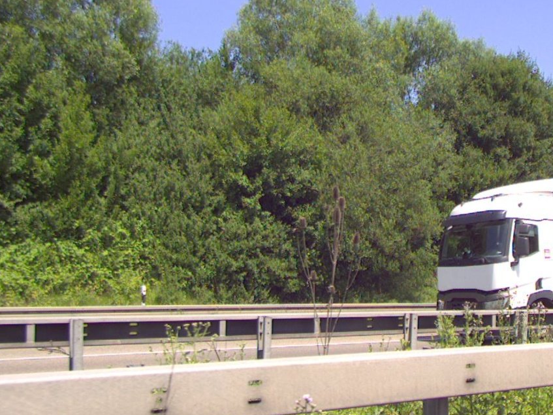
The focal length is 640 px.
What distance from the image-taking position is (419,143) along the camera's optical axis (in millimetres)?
28658

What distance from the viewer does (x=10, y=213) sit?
77.2 ft

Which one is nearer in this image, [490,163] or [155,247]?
[155,247]

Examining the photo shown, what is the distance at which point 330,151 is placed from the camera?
86.3 feet

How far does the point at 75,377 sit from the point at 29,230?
15475 mm

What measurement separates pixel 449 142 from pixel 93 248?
63.0 feet

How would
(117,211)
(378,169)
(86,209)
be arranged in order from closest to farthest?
(86,209), (117,211), (378,169)

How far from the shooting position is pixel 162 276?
2272 centimetres

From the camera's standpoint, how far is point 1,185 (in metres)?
23.9

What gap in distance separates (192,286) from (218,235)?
2136mm

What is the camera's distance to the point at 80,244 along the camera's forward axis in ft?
77.6

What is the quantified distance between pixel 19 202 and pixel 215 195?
6.97 m

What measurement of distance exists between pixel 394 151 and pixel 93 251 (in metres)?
12.8

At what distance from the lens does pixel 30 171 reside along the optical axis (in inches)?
941

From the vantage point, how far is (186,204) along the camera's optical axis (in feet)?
82.1

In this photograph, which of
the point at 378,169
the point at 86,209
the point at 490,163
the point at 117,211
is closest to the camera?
the point at 86,209

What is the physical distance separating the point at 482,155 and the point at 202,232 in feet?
50.3

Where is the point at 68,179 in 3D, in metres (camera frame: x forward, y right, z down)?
(24.28, -7.54, -0.94)

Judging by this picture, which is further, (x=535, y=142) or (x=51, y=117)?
(x=535, y=142)

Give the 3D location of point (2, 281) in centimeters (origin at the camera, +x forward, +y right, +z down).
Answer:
(2167, -897, 236)

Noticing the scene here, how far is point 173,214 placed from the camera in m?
25.2

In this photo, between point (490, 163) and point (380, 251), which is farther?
point (490, 163)

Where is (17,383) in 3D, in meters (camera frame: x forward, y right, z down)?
(8.67, -3.45, 2.26)
